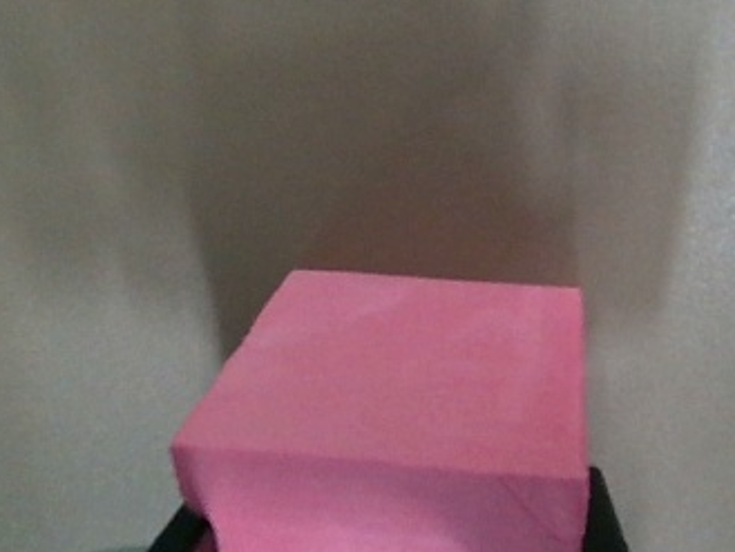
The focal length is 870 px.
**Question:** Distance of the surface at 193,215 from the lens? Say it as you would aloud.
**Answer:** Eighteen centimetres

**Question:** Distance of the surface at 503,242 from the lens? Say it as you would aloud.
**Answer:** Seventeen centimetres

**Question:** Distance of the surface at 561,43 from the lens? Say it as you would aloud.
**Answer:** Fifteen centimetres

